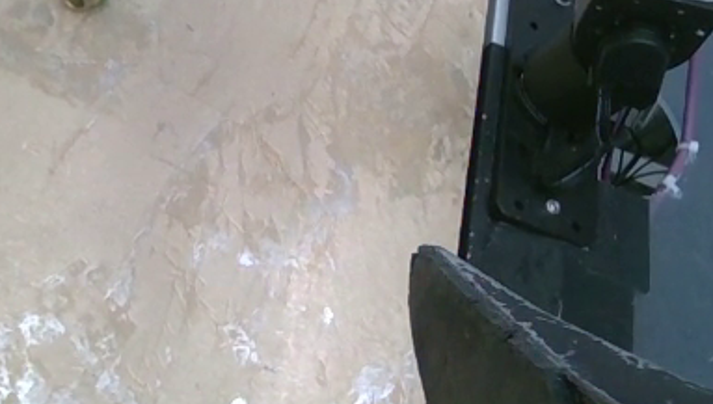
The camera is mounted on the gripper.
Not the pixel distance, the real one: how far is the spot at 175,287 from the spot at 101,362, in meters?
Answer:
They're about 0.053 m apart.
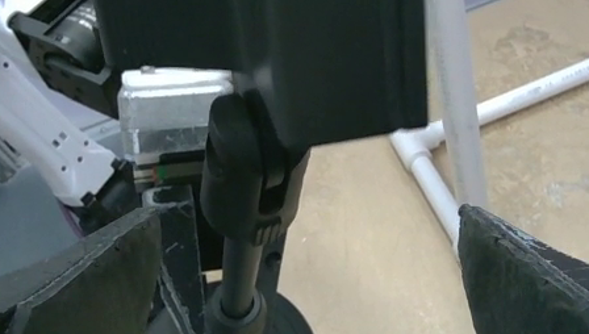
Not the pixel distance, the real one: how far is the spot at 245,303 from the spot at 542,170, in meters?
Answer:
They're about 0.509 m apart.
